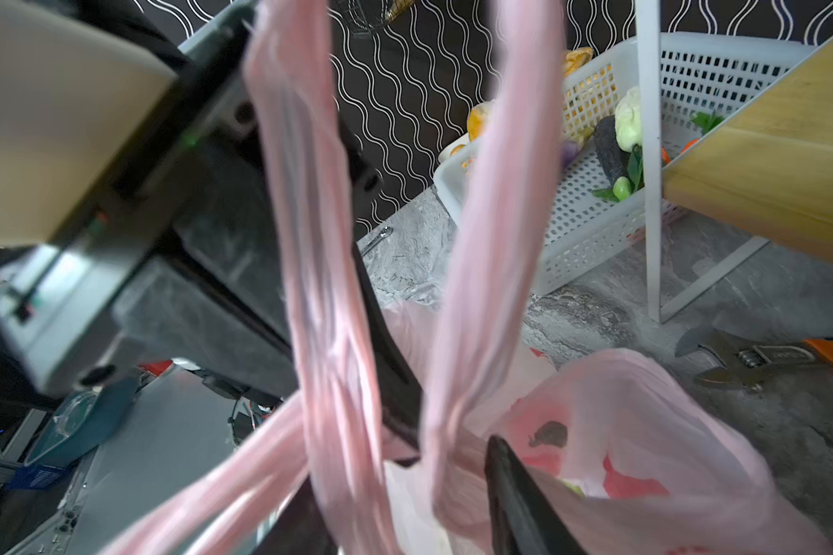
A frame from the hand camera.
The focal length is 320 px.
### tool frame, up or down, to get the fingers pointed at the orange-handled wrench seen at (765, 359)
down

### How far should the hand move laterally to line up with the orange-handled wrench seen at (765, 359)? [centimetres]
right by 28.2 centimeters

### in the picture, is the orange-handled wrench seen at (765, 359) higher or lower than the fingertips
higher

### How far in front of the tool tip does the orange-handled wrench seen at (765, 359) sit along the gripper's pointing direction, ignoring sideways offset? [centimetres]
approximately 13.3 centimeters

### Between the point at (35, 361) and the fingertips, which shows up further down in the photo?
the fingertips

